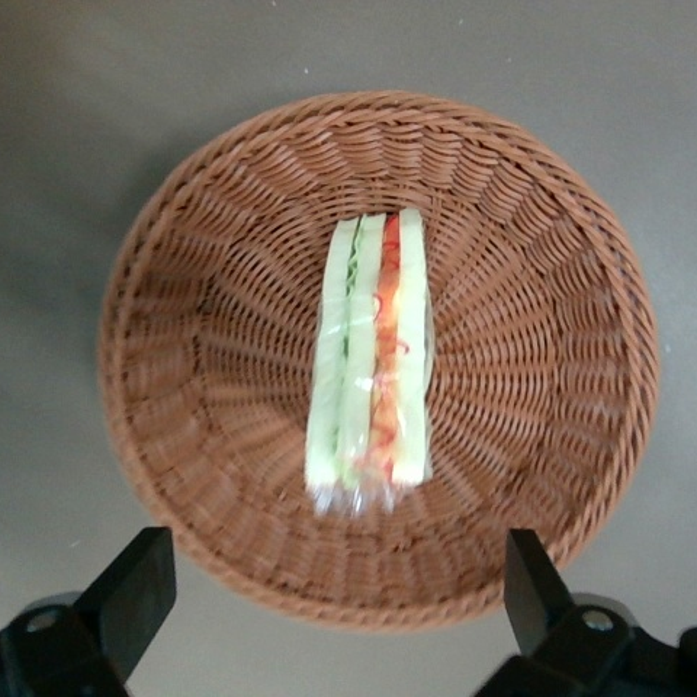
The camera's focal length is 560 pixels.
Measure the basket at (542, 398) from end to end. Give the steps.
Actual size ~ 28.7 cm
Opposite edges: (100, 360), (657, 360)
Size in pixels = 657 - 100 = 557 px
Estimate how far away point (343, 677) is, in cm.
39.8
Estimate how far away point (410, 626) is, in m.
0.321
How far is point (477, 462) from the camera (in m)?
0.341
